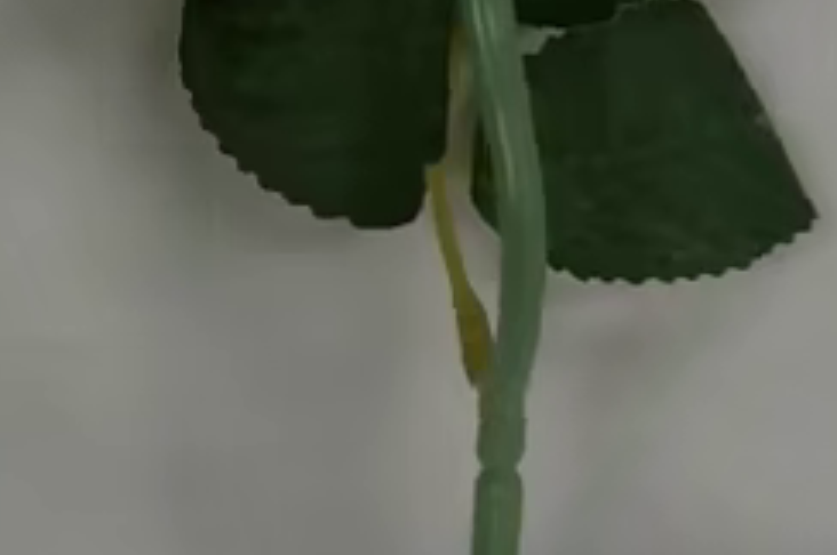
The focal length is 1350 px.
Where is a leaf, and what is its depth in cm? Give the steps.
Location: (650, 138)
Endpoints: (600, 27), (698, 276)
Size in the image = sqrt((698 - 600)^2 + (276 - 27)^2) = 268 px
Real size ≈ 3.4 cm
Distance from the camera = focal length * real size / size in the image = 1350 * 3.4 / 268 = 17.1 cm
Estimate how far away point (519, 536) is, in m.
0.176
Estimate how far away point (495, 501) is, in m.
0.174
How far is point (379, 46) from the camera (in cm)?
15.1
